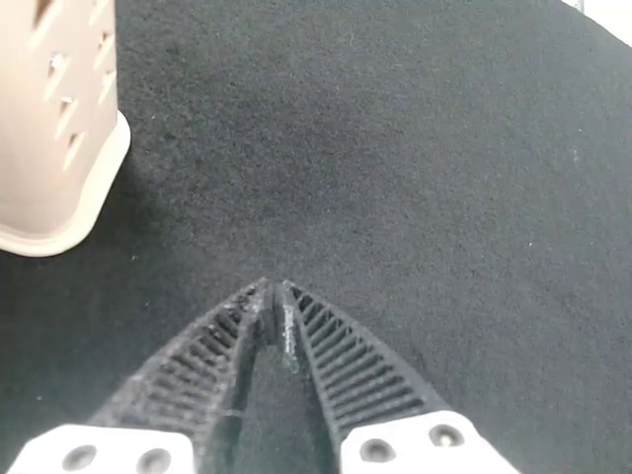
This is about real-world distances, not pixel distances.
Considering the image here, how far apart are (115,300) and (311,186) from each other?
0.10m

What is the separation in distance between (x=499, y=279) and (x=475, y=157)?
0.07 metres

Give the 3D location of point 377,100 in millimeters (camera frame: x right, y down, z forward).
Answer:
(28, -76, 247)

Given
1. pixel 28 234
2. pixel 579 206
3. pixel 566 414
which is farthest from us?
pixel 579 206

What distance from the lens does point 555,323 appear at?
22.4 centimetres

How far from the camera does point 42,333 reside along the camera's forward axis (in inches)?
6.11

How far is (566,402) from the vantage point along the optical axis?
208mm

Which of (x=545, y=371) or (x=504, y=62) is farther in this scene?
(x=504, y=62)

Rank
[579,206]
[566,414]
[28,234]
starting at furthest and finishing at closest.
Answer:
[579,206] > [566,414] > [28,234]

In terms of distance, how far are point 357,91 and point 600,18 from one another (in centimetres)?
25.7

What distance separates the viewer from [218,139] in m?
0.21

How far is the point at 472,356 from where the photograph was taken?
0.20m

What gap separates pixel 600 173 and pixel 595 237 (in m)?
0.05

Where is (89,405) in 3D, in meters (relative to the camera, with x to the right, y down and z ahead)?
(-0.081, 0.057, 0.151)

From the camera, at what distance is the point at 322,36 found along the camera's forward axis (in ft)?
0.83

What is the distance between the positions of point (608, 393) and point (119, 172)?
9.77 inches

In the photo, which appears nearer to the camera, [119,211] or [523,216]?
[119,211]

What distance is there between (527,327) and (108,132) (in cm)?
20.8

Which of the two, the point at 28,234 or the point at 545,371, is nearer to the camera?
the point at 28,234

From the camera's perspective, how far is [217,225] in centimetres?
19.0

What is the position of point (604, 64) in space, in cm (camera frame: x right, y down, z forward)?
(20.6, -12.8, 33.1)

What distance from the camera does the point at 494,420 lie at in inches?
7.62

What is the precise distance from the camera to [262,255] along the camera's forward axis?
0.19 metres
